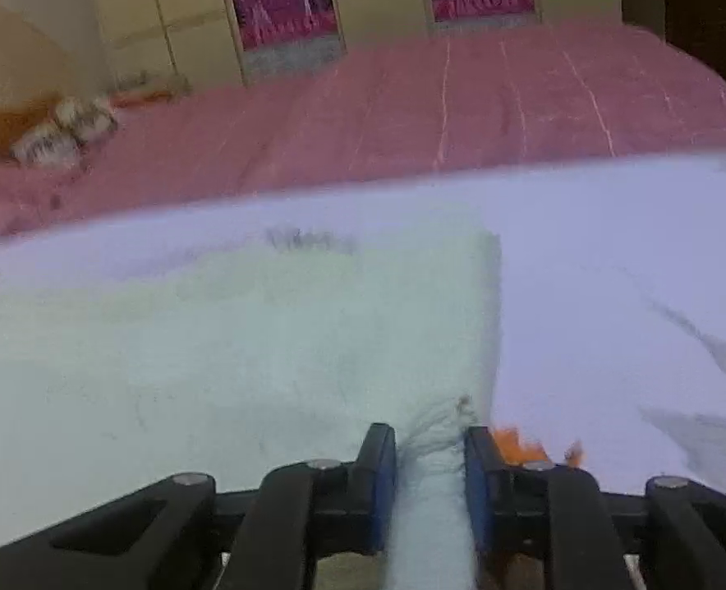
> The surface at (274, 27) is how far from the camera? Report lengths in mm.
2279 mm
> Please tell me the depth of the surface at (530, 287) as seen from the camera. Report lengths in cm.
22.3 cm
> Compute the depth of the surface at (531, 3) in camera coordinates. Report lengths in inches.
85.1 in
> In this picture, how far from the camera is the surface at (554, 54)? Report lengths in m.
1.455 m
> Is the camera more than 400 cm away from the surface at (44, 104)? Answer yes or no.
no
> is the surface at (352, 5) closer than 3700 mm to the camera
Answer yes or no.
yes
